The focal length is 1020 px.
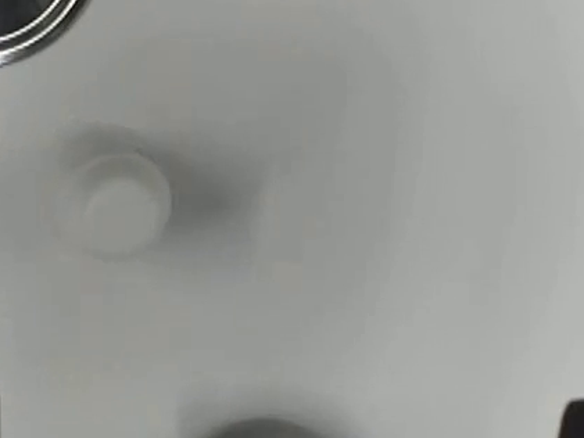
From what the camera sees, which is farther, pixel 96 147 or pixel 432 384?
pixel 432 384

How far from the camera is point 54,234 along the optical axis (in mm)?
395

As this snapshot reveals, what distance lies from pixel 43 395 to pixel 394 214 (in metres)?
0.160

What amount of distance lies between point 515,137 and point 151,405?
0.586 ft

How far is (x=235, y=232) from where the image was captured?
1.353ft

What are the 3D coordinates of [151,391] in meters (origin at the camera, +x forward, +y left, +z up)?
(0.416, 0.057, -0.071)

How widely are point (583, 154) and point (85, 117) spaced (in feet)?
0.644

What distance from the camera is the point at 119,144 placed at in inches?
15.59

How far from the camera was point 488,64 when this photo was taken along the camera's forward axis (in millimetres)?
421

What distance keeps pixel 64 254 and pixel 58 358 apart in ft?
0.144

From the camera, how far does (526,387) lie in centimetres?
45.0

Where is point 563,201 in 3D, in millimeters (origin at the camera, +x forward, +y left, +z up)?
(439, -105, 6)

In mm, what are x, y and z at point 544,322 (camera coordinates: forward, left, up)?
(447, -101, -44)

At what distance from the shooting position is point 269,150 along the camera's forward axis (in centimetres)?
40.9

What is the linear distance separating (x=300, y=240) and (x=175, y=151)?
6.2 cm

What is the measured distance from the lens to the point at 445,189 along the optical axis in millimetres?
428

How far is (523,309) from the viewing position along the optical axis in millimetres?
444

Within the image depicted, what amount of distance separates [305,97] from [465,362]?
131mm

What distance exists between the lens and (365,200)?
0.422 m
